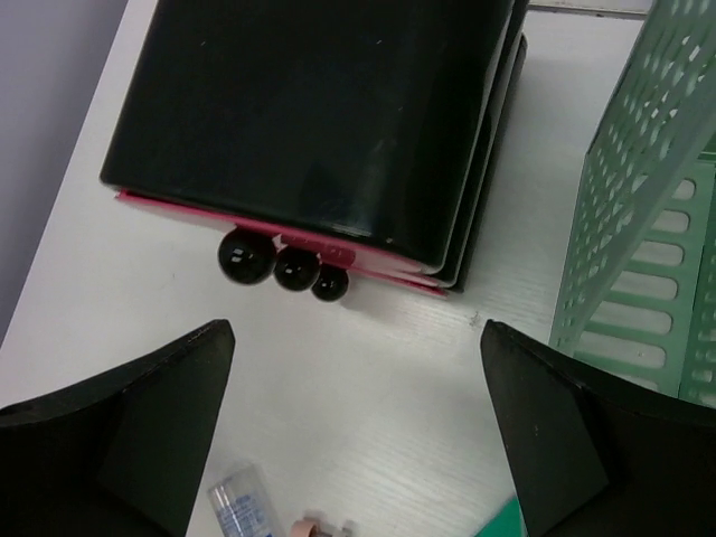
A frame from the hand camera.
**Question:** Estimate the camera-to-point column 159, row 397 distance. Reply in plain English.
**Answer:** Depth: 97 mm.

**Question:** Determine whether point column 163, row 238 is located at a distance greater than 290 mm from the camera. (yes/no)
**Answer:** yes

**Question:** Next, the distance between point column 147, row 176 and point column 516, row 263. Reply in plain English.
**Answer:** Estimated: 256 mm.

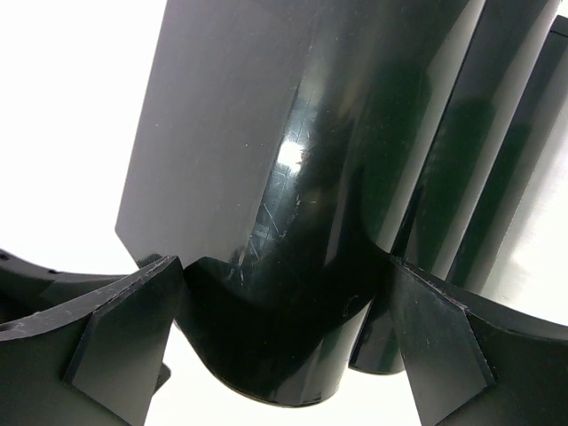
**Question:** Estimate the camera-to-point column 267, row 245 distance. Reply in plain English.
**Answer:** Depth: 114 mm.

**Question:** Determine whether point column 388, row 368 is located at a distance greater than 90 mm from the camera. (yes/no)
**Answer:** yes

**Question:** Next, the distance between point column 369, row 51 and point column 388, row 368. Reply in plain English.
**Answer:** Estimated: 140 mm.

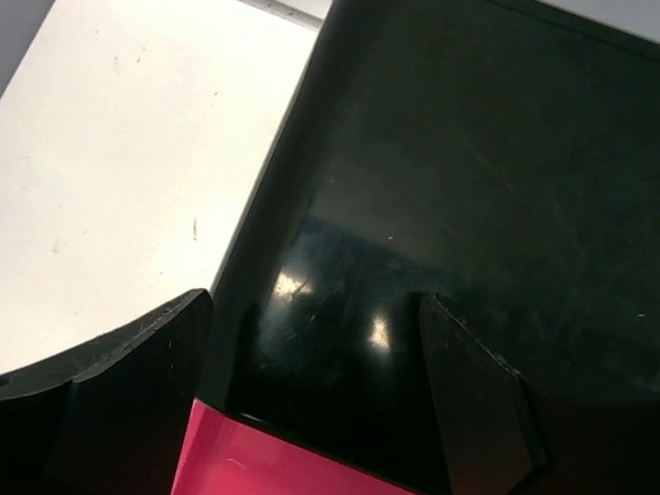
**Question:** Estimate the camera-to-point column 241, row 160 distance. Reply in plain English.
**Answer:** Depth: 362 mm.

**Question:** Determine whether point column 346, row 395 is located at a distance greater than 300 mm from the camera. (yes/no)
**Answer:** no

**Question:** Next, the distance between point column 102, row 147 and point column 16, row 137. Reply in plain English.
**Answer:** Estimated: 71 mm.

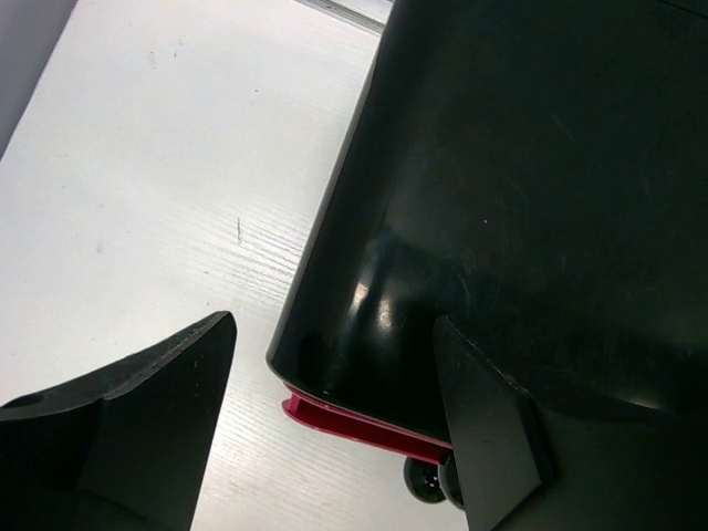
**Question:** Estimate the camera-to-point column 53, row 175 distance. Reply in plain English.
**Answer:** Depth: 337 mm.

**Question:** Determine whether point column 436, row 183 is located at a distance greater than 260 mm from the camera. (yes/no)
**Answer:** no

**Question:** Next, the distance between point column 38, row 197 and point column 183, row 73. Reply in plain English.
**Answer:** Estimated: 150 mm.

